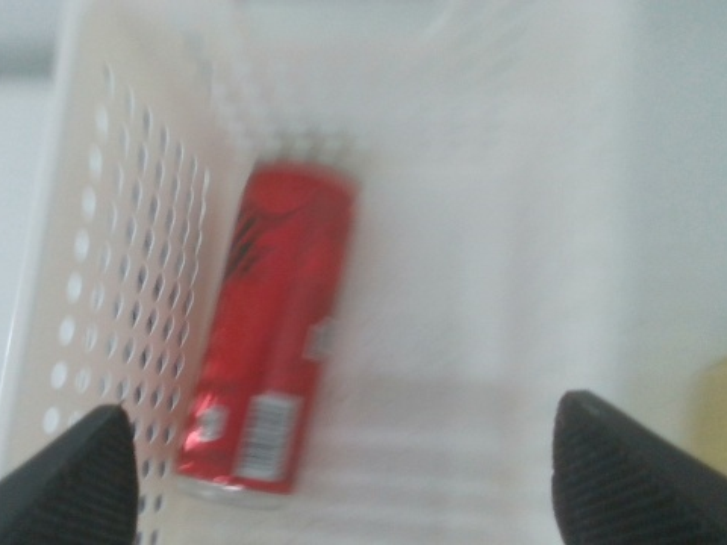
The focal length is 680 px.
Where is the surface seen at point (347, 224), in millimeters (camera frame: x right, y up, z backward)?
(-7, 22, -311)

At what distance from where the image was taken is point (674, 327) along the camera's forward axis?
0.328 m

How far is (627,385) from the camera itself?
32.1cm

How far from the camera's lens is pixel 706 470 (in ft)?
0.301

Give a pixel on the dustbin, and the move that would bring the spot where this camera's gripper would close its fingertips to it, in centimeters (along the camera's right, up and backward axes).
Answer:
[118,273], offset (-8.8, 3.1, -13.3)

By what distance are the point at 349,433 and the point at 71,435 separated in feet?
0.726

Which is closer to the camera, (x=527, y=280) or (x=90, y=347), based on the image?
(x=90, y=347)

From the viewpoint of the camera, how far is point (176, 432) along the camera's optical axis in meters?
0.296

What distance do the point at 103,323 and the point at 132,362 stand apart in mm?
26

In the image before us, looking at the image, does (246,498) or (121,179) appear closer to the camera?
(121,179)

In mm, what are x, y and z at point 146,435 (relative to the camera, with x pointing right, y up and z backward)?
(-88, -66, -273)

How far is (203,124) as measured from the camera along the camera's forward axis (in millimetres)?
312

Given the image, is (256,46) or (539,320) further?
(539,320)

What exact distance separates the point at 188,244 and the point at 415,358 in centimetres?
11.6

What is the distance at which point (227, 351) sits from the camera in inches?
11.11

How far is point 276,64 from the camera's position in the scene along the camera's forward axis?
11.10 inches

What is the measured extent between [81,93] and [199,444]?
0.468ft

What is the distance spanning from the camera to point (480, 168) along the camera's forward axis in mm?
339
